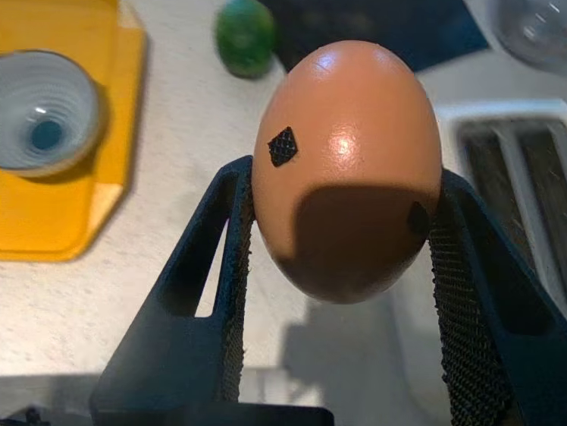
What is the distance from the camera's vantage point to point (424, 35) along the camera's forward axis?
0.552 meters

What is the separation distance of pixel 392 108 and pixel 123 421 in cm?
7.1

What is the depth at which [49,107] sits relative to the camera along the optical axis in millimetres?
460

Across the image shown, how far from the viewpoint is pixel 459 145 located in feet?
1.072

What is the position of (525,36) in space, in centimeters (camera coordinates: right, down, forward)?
(26.8, -19.6, 52.3)

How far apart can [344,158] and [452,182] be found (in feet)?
0.110

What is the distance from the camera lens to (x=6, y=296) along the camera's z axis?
1.388ft

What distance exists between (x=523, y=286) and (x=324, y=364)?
0.367 meters

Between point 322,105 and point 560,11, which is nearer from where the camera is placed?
point 322,105

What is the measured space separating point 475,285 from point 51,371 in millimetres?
413

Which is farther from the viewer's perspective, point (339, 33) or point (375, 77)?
point (339, 33)

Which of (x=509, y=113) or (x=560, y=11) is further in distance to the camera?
(x=560, y=11)

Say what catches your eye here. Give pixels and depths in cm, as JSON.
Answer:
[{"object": "toaster", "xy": [535, 231], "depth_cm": 30.9}, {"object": "egg", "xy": [348, 171], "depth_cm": 9.1}]

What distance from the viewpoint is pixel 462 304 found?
0.094 m

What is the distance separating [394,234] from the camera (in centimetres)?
9.8

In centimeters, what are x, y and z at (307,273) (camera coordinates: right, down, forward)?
(0.5, 1.3, 10.7)

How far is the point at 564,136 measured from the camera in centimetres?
32.2

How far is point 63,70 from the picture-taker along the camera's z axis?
44.1 cm
